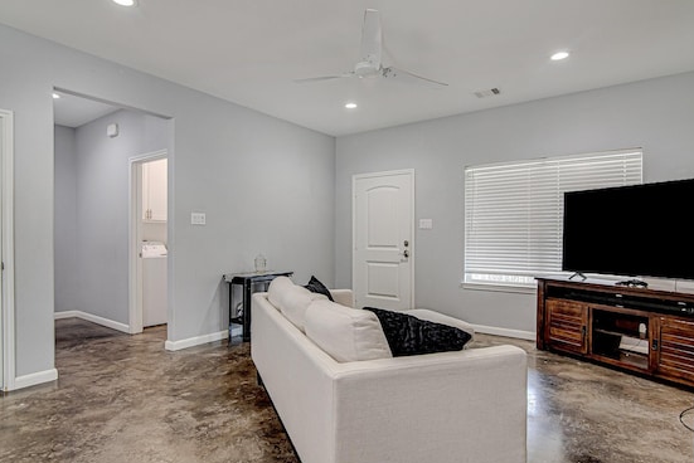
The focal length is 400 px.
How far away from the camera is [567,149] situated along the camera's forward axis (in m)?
4.35

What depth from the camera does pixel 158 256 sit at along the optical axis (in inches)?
206

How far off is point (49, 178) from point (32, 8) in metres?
1.22

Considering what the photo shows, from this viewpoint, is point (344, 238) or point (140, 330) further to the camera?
point (344, 238)

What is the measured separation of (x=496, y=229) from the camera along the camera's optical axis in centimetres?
487

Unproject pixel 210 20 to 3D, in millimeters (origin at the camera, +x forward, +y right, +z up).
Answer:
(2815, -971, 1505)

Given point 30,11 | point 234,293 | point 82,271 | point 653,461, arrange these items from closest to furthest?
point 653,461 < point 30,11 < point 234,293 < point 82,271

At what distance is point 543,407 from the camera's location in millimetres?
2829

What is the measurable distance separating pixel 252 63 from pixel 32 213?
2.15 m

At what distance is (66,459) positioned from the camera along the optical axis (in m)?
2.10

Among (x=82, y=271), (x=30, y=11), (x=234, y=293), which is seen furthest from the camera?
(x=82, y=271)

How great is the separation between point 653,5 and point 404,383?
2.94 m

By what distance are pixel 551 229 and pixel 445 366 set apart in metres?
3.47

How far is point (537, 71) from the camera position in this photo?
12.2 ft

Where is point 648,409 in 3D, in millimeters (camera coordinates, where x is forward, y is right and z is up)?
(2815, 2058, -1219)

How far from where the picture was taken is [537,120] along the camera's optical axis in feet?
14.9

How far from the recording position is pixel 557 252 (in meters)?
4.45

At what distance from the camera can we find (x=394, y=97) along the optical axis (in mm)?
4458

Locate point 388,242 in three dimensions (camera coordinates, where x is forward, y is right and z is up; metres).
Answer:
(5.74, 0.59, -0.15)

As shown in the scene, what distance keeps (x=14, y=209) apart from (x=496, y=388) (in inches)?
137

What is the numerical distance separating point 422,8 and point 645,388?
332 cm

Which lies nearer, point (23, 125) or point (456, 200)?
point (23, 125)

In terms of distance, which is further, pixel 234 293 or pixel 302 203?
pixel 302 203
